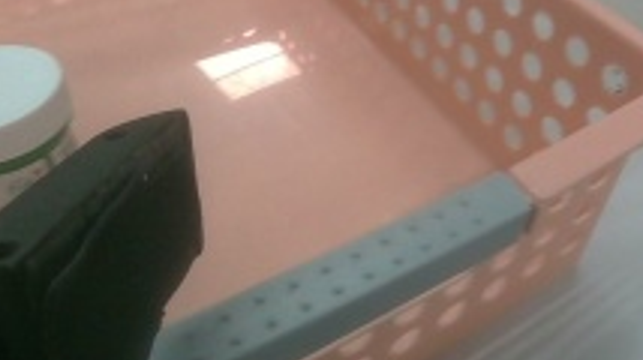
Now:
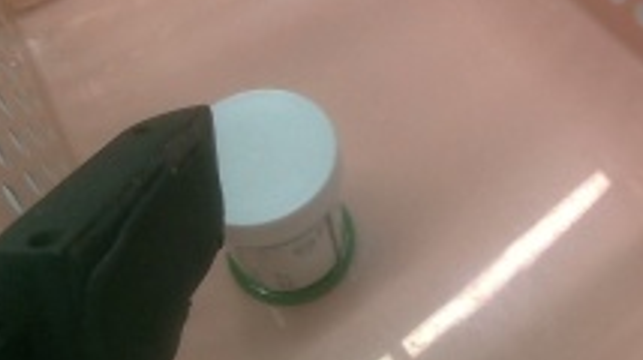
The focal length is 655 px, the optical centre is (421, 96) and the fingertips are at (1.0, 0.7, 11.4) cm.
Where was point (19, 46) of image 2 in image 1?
out of view
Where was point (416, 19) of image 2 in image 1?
[234, 53]
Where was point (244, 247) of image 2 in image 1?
out of view
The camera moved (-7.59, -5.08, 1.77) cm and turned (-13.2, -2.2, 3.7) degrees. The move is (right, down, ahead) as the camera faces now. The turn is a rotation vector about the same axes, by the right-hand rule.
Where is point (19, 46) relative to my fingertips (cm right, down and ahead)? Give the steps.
Match in image 1: out of view, so can't triangulate
Depth by eye ≈ 24.6 cm
Right of the camera = (x - centre x) · depth / focal length = (19 - 421) · 24.6 / 655 = -15.1 cm
Down from the camera = (y - centre y) · depth / focal length = (46 - 96) · 24.6 / 655 = -1.9 cm
Offset = (right, down, depth) - fingertips = (-15.1, -1.9, 24.6) - (1.0, 0.7, 11.4) = (-16.1, -2.6, 13.2) cm
Between the fingers? no
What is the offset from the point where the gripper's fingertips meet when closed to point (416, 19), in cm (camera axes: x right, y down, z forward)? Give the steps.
Match in image 1: (234, 53)
Lens distortion: small
With the camera's turn undone = (234, 53) rotated by (13.2, 2.2, -3.7) degrees = (247, -90)
Disparity in x = 247 - 416 = -169 px
Pixels from centre = 247 - 421 = -174 px
Depth = (focal length · move right - pixels from centre · move ahead) / disparity = (655 · (-7.59) - (-174) · 1.77) / (-169) = (-4971.45 - (-307.98)) / (-169) = -4663.47 / (-169) = 27.6 cm
Right of the camera = (x - centre x) · depth / focal length = (416 - 421) · 27.6 / 655 = -0.2 cm
Down from the camera = (y - centre y) · depth / focal length = (19 - 96) · 27.6 / 655 = -3.2 cm
Offset = (right, down, depth) - fingertips = (-0.2, -3.2, 27.6) - (1.0, 0.7, 11.4) = (-1.2, -3.9, 16.2) cm
Between the fingers? no
